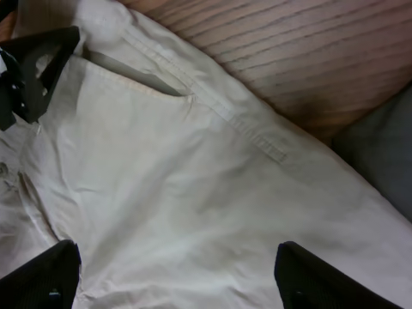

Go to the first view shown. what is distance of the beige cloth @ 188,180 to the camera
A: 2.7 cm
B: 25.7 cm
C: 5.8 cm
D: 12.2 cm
B
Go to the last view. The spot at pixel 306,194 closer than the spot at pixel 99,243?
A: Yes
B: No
A
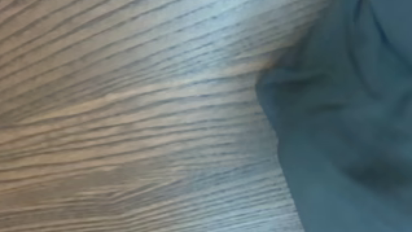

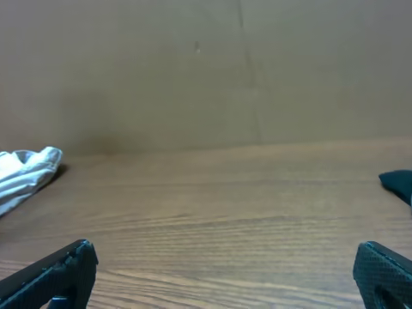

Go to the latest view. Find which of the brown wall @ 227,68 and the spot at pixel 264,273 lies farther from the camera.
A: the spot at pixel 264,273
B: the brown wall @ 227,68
B
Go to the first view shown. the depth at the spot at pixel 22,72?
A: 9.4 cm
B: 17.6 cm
B
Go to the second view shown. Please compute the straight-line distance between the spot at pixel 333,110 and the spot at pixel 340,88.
1.3 cm
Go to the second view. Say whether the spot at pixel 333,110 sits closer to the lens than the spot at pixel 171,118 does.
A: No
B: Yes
B
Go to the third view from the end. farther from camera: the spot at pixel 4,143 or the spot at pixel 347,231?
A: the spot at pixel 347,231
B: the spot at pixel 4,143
B
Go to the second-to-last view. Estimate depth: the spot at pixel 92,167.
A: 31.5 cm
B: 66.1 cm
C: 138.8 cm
A
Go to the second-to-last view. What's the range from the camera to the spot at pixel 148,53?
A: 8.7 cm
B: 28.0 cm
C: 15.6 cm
B
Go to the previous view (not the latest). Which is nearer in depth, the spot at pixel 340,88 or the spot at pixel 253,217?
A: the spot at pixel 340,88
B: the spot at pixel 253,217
A
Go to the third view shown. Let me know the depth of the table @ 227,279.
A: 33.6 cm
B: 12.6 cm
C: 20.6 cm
A
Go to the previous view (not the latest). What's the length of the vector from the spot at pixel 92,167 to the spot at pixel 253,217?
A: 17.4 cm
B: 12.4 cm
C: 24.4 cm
B
